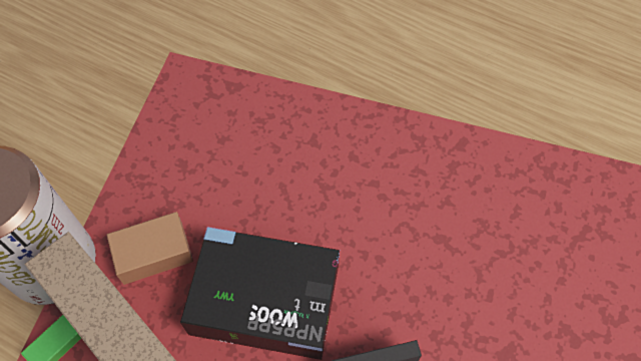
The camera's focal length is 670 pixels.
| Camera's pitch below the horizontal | 62° |
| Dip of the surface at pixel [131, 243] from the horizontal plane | 0° |
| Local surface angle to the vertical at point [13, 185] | 90° |
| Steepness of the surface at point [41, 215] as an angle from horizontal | 90° |
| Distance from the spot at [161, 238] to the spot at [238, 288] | 74 millimeters |
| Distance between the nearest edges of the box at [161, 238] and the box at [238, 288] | 11 millimeters |
